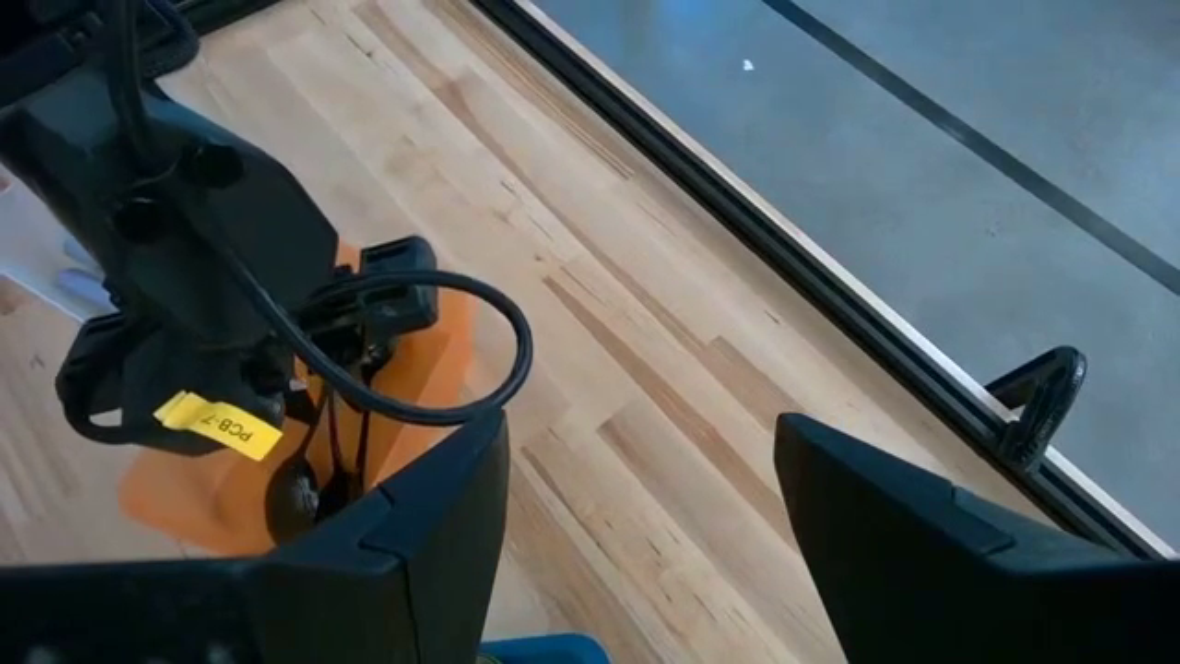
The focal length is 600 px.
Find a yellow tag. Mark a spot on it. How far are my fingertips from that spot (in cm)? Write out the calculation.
Where the fingertips would meet: at (659, 434), depth ≈ 10.9 cm
Yellow tag: at (218, 421), depth ≈ 23.3 cm
Forward = object depth - fingertip depth = 23.3 - 10.9 = 12.4 cm
Right of the fingertips ≈ -16.1 cm
Down from the fingertips ≈ 1.7 cm
Total distance = sqrt(forward^2 + right^2 + down^2) = sqrt(12.4^2 + (-16.1)^2 + 1.7^2) = 20.4 cm
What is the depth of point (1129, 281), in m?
1.498
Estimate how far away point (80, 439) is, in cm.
38.4
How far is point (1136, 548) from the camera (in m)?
0.364
